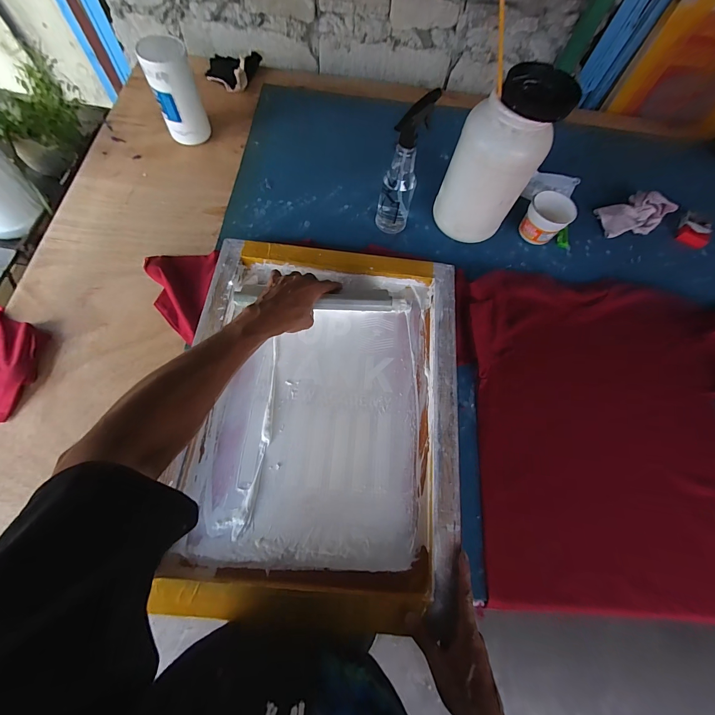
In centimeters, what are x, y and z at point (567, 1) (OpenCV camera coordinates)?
(55.5, -93.7, 85.6)

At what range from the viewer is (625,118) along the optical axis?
100.3 centimetres

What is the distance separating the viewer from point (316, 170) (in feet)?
2.533

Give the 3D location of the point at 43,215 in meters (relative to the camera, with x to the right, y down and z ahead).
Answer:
(-0.702, -0.318, 0.727)

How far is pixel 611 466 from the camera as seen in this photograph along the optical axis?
75.4cm

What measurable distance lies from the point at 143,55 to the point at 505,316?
2.848ft

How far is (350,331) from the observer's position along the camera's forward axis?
61.6 cm

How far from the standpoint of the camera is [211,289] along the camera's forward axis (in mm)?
598

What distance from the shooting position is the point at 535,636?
125.9 centimetres

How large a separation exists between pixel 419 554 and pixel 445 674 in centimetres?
13.2

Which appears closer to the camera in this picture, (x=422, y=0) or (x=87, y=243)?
(x=87, y=243)

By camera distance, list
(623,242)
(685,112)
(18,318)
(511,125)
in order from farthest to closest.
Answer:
1. (685,112)
2. (623,242)
3. (18,318)
4. (511,125)

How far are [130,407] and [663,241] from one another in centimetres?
111.4

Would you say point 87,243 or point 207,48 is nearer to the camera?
point 87,243

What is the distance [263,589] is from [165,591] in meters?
0.128

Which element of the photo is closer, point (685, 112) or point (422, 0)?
point (422, 0)

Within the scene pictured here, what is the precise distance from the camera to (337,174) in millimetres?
767

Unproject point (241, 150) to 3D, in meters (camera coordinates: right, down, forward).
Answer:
(-0.284, -0.505, 0.792)

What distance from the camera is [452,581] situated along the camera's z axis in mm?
451

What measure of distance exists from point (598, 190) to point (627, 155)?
183 millimetres

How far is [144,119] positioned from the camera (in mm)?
805

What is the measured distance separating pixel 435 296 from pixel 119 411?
0.523 meters

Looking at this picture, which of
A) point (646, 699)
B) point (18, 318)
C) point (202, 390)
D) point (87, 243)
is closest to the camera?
point (202, 390)
